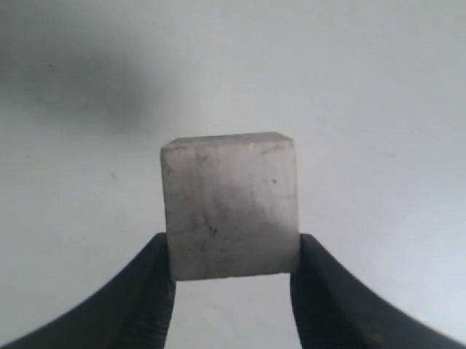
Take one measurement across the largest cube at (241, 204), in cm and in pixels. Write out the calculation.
True span ≈ 3.6 cm
Edge pixels: (165, 210), (297, 201)
Span in the image = √((297 − 165)² + (210 − 201)²) = 132 px
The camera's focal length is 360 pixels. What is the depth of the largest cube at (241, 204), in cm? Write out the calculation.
Distance from the camera = focal length × true span ÷ span in the image = 360 × 3.6 ÷ 132 = 9.8 cm
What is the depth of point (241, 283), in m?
0.090
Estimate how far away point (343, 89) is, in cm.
18.3
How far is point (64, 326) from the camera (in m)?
0.067
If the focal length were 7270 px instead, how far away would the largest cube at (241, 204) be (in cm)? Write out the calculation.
Distance from the camera = focal length × true span ÷ span in the image = 7270 × 3.6 ÷ 132 = 198.3 cm
